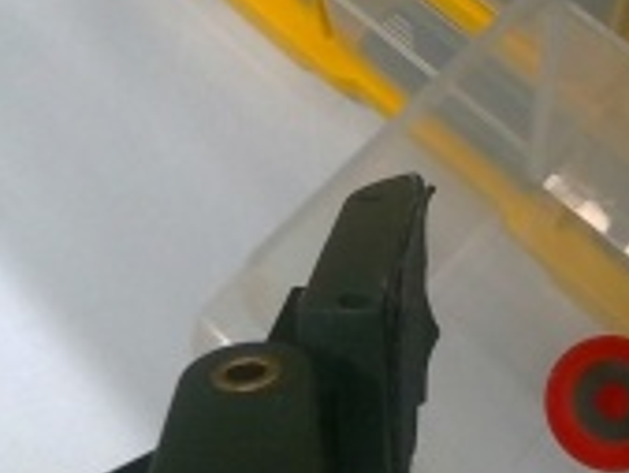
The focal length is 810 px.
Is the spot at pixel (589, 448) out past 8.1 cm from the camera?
Yes
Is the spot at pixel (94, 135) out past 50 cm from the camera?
No
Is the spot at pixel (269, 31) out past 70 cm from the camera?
No
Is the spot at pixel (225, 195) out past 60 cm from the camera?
No
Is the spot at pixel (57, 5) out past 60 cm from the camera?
No
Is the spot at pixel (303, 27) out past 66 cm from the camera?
No
